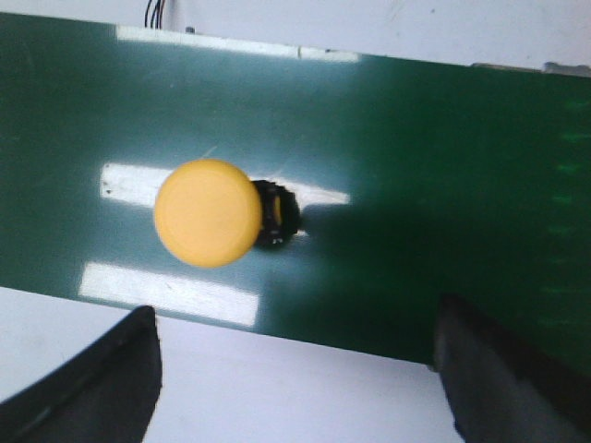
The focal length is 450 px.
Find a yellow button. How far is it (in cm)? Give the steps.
Pixel: (207, 213)
Endpoints: (153, 213), (262, 213)
Size in the image = 262 - 153 = 109 px
Real size ≈ 3.3 cm
Distance = focal length * real size / size in the image = 450 * 3.3 / 109 = 13.6 cm
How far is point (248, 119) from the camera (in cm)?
22.9
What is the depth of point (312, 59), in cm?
22.7
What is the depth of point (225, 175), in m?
0.14
